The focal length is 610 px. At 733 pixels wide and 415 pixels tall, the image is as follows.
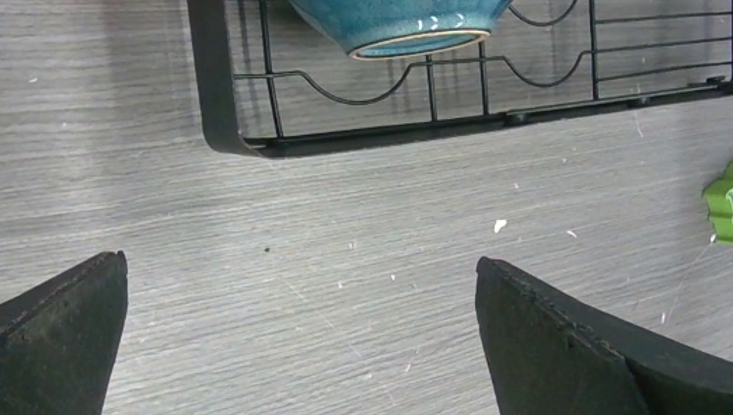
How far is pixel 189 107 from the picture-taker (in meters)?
0.282

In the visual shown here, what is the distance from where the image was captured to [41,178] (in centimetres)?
25.1

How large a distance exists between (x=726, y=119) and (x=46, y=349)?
53.3 centimetres

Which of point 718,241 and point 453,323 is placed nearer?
point 453,323

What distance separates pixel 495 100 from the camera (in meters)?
0.378

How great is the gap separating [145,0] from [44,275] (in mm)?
132

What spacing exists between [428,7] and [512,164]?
0.192 m

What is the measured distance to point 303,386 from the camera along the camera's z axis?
32.9 cm

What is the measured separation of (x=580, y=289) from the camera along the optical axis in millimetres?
434

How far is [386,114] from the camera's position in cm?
33.9

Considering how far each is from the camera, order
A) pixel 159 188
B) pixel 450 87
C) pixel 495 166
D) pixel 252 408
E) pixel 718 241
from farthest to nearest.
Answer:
pixel 718 241, pixel 495 166, pixel 450 87, pixel 252 408, pixel 159 188

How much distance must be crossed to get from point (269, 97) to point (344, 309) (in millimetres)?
123

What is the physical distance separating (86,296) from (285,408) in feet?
0.744

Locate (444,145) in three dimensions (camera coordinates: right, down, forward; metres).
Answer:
(0.045, -0.037, 0.362)

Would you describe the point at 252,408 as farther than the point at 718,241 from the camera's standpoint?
No

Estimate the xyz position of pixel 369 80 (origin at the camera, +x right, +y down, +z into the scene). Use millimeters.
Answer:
(1, -69, 331)

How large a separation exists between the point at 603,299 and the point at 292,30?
29.3 centimetres

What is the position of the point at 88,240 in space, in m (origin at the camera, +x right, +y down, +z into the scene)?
(-0.126, 0.015, 0.264)

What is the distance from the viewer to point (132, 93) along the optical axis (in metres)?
0.268

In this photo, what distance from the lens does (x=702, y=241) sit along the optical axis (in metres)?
0.501

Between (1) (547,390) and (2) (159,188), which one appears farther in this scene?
(2) (159,188)

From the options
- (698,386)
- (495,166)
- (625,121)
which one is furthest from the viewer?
(625,121)

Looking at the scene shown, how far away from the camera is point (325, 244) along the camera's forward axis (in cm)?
32.7
